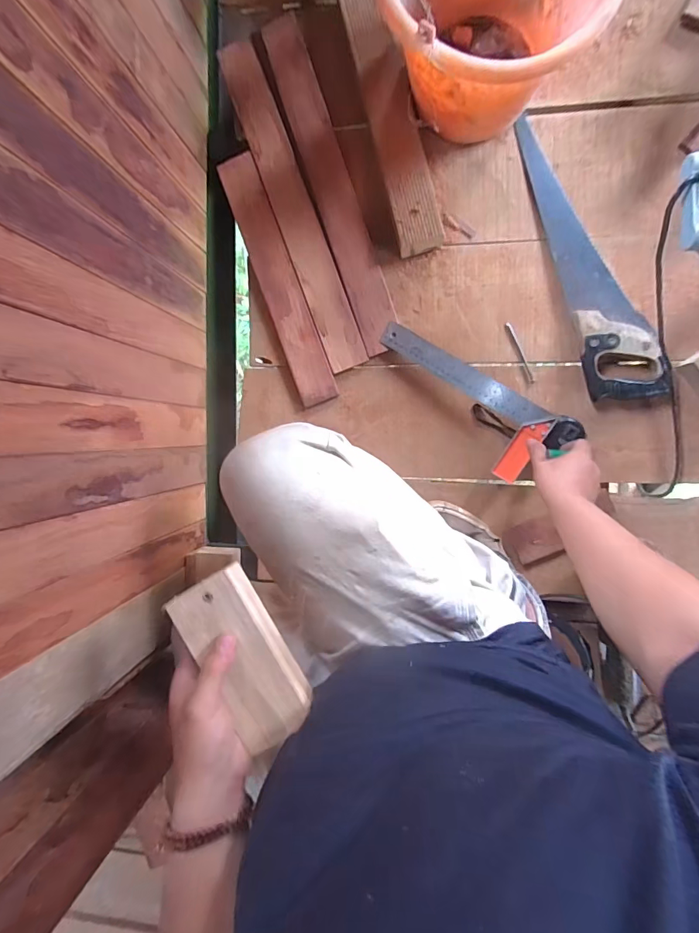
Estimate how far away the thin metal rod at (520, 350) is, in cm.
67.5
